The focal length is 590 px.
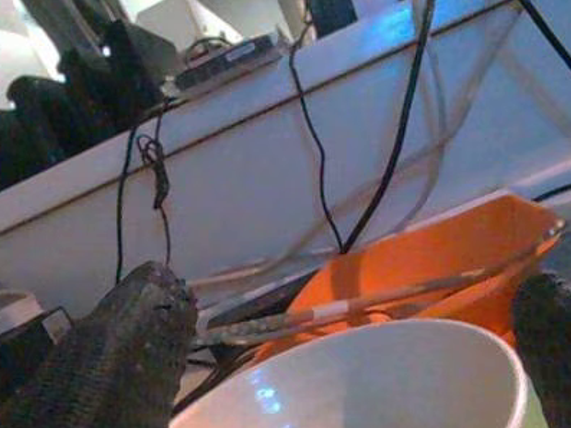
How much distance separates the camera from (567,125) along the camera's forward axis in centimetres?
53.7

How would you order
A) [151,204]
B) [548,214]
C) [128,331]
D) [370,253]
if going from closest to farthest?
[128,331] → [548,214] → [370,253] → [151,204]

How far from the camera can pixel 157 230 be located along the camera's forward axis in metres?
0.598

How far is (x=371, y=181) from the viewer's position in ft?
1.819

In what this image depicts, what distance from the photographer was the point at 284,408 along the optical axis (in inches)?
10.75

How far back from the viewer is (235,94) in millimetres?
556

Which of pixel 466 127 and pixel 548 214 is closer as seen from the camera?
pixel 548 214

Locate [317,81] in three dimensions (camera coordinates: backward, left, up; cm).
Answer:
(-54.5, -2.9, 12.1)

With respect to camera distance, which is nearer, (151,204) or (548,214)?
(548,214)

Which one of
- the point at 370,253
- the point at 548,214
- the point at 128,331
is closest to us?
the point at 128,331

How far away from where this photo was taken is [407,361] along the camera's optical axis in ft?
0.827

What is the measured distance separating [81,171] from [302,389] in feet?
1.332

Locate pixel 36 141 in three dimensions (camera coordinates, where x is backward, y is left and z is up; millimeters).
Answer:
(-651, 271, 78)

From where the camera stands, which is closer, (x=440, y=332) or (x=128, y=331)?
(x=128, y=331)

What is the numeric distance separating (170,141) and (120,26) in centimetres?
13.9

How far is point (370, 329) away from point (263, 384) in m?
0.058

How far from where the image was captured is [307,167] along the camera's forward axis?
562 mm

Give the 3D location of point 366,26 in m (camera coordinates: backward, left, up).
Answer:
(-0.532, -0.072, 0.167)

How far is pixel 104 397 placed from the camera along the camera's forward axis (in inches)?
2.61

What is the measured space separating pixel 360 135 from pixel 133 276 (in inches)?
18.52

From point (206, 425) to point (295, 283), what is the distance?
0.974 feet

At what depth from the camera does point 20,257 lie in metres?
0.636

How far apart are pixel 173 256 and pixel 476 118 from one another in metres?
0.326
